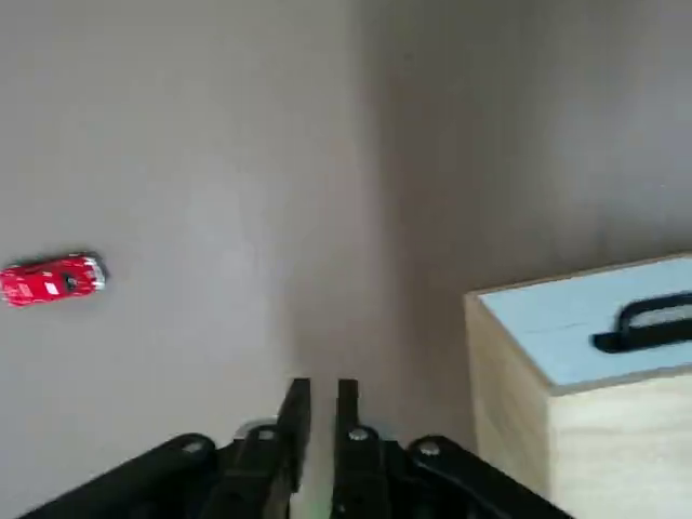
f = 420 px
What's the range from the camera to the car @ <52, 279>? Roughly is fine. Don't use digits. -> forty-six centimetres
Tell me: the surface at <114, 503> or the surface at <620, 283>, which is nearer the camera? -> the surface at <114, 503>
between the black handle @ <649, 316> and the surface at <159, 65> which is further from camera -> the surface at <159, 65>
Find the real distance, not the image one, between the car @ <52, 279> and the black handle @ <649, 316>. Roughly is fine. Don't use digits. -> fifty-eight centimetres
